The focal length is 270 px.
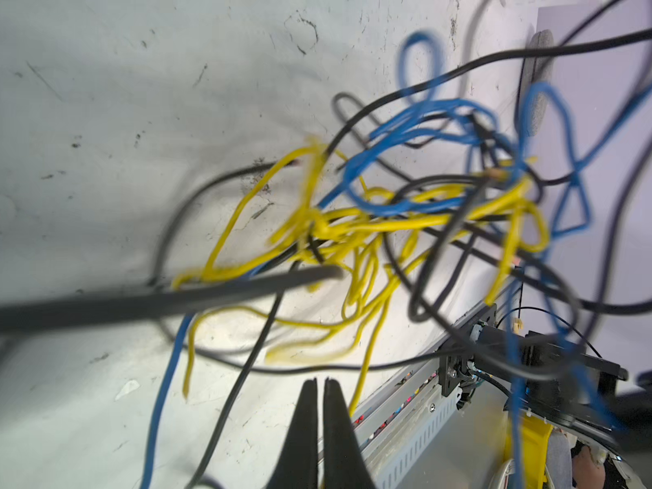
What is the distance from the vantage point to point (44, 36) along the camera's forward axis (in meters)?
0.091

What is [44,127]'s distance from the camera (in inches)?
3.69

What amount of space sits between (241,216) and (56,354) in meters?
0.089

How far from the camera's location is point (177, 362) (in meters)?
0.134

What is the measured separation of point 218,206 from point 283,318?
0.252ft

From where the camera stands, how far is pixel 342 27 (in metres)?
0.180

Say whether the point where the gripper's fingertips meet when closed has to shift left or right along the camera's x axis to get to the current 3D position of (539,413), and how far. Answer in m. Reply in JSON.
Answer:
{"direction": "right", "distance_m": 0.243}

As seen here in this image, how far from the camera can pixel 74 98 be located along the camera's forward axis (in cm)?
9.8

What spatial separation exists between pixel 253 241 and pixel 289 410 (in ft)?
0.375

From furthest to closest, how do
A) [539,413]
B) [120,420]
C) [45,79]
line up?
[539,413], [120,420], [45,79]

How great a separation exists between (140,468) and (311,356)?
106mm

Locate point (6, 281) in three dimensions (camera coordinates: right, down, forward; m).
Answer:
(-0.109, 0.012, 0.092)

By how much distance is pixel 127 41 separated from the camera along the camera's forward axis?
10.6 centimetres

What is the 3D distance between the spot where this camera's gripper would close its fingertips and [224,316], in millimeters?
76

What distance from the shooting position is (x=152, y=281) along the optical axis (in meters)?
0.123

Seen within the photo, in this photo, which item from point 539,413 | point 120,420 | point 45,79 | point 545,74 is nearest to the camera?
point 45,79

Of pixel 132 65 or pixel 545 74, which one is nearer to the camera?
pixel 132 65

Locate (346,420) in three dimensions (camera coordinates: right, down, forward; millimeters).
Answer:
(6, 44, 75)

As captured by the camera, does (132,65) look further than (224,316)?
No

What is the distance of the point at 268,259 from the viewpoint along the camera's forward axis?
15.9 centimetres

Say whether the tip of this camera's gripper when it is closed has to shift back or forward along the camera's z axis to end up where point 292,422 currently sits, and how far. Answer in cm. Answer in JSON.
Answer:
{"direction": "back", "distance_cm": 1.9}

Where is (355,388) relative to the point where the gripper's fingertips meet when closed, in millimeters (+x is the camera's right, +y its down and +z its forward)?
(27, 66, 144)

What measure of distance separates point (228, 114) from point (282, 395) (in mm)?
162

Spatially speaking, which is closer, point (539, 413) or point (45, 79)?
point (45, 79)

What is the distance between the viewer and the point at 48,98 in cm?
9.3

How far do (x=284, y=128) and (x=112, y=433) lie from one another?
16.1 centimetres

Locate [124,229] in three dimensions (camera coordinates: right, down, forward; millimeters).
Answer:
(-84, -6, 113)
